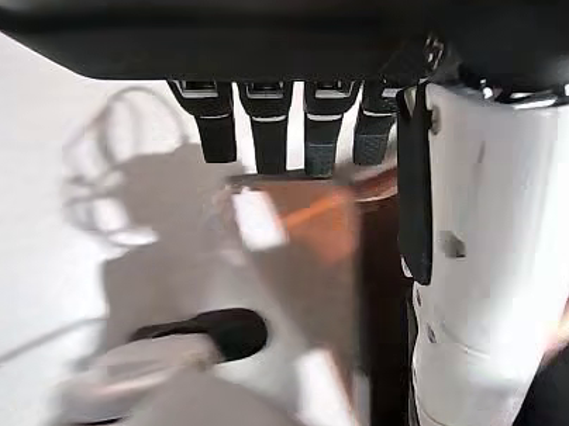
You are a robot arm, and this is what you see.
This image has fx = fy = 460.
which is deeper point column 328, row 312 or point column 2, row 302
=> Point column 328, row 312.
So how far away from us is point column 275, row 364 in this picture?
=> 24.8 inches.
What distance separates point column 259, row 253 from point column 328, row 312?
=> 5.2 inches.
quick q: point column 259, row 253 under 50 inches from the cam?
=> Yes.
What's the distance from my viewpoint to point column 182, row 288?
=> 23.9 inches.
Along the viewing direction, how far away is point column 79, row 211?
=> 22.9 inches.
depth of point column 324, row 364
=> 25.5 inches.
